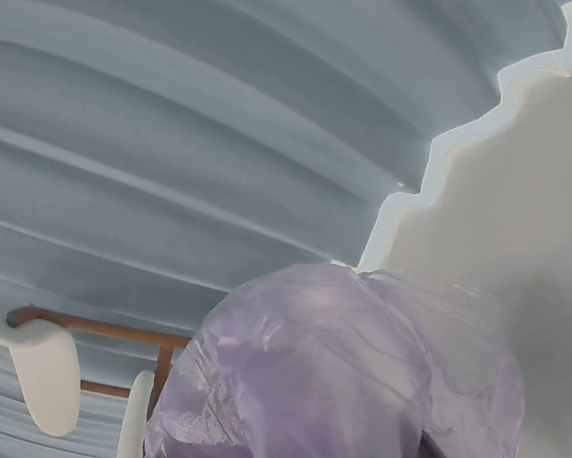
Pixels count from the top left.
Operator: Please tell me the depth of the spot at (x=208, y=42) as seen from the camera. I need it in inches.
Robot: Looking through the camera, the spot at (x=208, y=42) is about 17.4 inches away.
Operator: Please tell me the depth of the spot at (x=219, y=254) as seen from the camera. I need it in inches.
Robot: Looking through the camera, the spot at (x=219, y=254) is about 27.9 inches away.
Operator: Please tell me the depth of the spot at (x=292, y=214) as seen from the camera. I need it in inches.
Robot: Looking through the camera, the spot at (x=292, y=214) is about 24.4 inches away.
